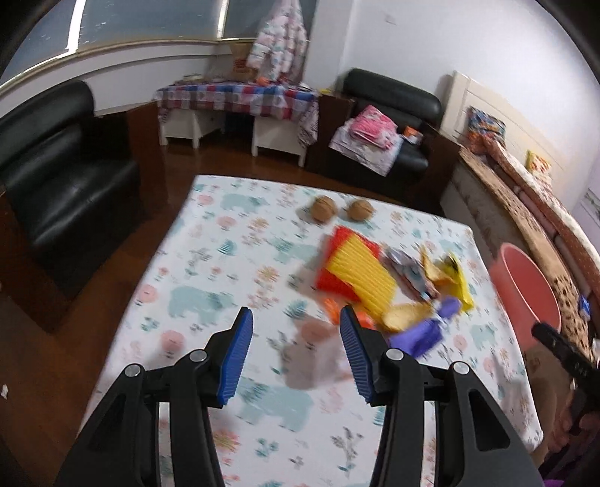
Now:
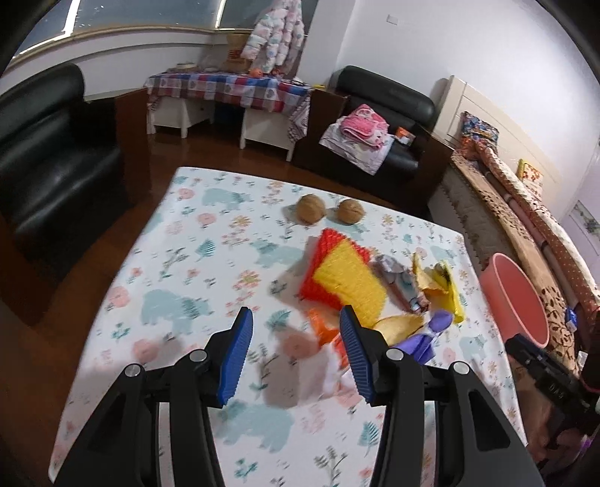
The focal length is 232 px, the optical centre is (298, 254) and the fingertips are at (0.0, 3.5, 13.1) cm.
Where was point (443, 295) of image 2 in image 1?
[452, 285]
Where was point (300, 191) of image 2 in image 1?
[313, 193]
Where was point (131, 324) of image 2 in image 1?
[159, 318]
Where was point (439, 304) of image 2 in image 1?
[448, 292]
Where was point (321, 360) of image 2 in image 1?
[337, 344]
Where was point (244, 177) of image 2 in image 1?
[259, 182]
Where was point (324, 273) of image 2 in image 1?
[337, 267]
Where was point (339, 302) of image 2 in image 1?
[353, 292]
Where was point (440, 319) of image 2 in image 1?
[449, 304]
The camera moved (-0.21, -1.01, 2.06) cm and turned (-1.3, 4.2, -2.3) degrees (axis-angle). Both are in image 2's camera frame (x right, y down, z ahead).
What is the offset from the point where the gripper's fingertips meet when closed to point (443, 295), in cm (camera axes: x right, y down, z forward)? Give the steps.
Same point in image 1: (452, 285)
Lens distortion: too large to triangulate
Depth ≈ 24.7 cm
Right of the camera ≈ 18.4 cm
Down from the camera ≈ 5.2 cm
From the fingertips = (right, down, depth) - fingertips = (18.4, 5.2, 24.7) - (0.0, 3.5, 13.1) = (18.4, 1.7, 11.6) cm
If I closed now, would that point be between the fingertips? no
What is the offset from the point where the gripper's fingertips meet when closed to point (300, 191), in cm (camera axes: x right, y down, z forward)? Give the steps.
Same point in image 1: (313, 193)
Lens distortion: small
With the camera's turn undone = (313, 193) rotated by (1.3, -4.2, 2.3) degrees = (299, 188)
Disparity in y = 188 - 191 = -3 px, too small to triangulate
Depth ≈ 33.0 cm
Right of the camera ≈ 0.4 cm
Down from the camera ≈ -9.2 cm
From the fingertips = (right, down, depth) - fingertips = (0.4, -9.2, 33.0) - (0.0, 3.5, 13.1) = (0.4, -12.7, 19.9) cm
If I closed now, would that point be between the fingertips? no
